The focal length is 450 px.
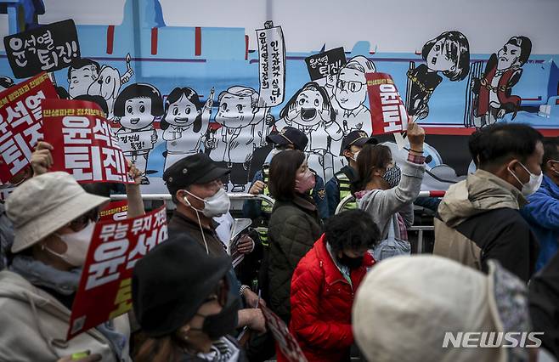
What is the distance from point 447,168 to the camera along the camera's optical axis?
4848 millimetres

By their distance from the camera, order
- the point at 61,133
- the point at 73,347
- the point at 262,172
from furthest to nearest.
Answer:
the point at 262,172, the point at 61,133, the point at 73,347

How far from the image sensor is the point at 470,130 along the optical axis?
15.8ft

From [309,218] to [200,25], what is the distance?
2561 millimetres

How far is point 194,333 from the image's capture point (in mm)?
1597

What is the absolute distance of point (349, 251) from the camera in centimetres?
261

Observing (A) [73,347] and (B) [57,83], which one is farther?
(B) [57,83]

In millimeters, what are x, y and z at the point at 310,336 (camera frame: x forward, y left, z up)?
(2617, -181, -906)

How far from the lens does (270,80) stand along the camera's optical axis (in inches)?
183

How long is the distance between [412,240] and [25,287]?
12.5 feet

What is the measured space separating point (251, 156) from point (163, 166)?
2.99 feet

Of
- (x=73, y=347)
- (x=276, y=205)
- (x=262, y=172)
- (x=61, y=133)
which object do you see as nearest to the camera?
(x=73, y=347)

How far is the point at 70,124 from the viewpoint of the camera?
2.47 metres

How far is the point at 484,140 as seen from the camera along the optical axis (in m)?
2.45

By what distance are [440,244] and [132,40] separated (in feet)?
11.8

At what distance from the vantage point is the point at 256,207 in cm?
422

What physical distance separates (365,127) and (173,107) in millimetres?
2034

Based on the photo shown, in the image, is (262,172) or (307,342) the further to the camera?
(262,172)

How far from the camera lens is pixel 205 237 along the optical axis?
271 cm

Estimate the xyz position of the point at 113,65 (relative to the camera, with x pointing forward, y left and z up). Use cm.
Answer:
(453, 168, 116)

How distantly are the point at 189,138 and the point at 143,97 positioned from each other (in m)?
0.62

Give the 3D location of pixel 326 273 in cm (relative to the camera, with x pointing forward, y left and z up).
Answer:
(261, -28, -54)

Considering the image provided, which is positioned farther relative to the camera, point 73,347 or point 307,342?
point 307,342
